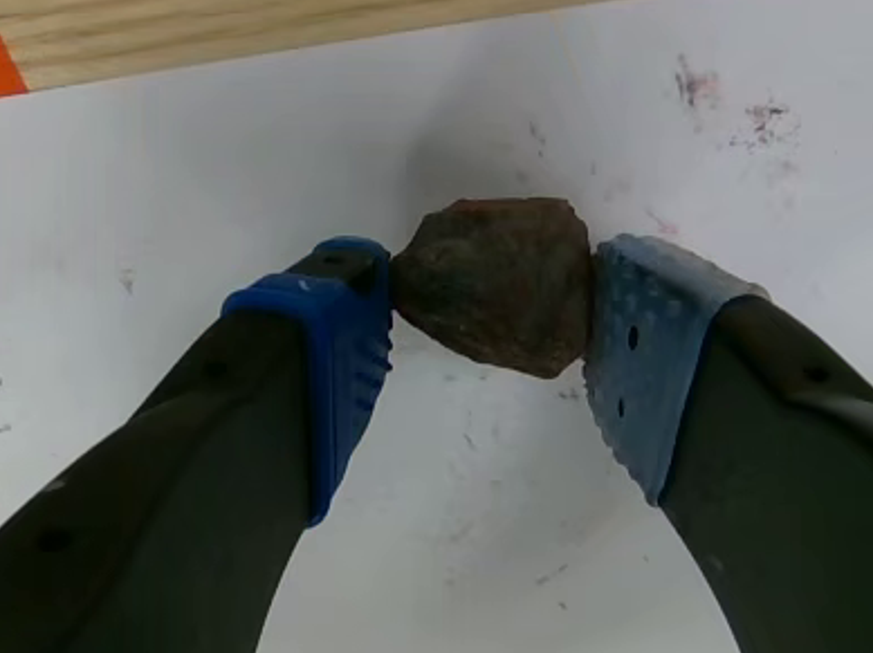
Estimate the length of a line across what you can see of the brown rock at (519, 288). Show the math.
Actual span ≈ 3.0 cm
Edge pixels: (391, 288), (591, 288)
Span in the image = 591 - 391 = 200 px
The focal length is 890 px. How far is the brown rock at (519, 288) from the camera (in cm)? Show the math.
Depth = focal length × actual span / span in the image = 890 × 3.0 / 200 = 13.3 cm
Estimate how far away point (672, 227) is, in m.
0.117
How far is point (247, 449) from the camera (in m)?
0.097
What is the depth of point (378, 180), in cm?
11.8
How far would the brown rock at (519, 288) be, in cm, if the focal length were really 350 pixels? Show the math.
Depth = focal length × actual span / span in the image = 350 × 3.0 / 200 = 5.2 cm
